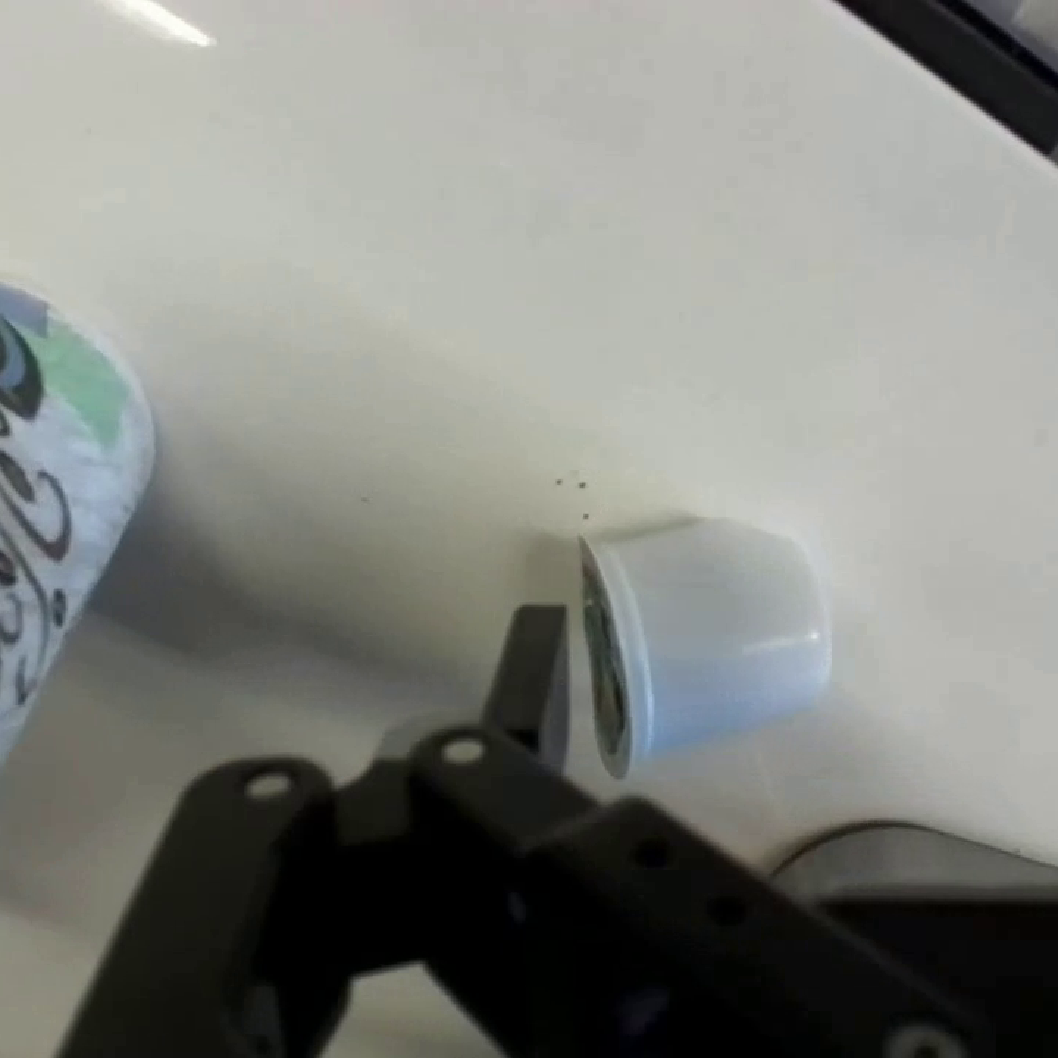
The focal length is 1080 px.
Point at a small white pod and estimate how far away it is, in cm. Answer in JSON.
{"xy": [726, 638], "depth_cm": 21.3}
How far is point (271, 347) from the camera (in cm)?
21.7
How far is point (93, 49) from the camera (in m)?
0.194
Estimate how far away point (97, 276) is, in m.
0.209
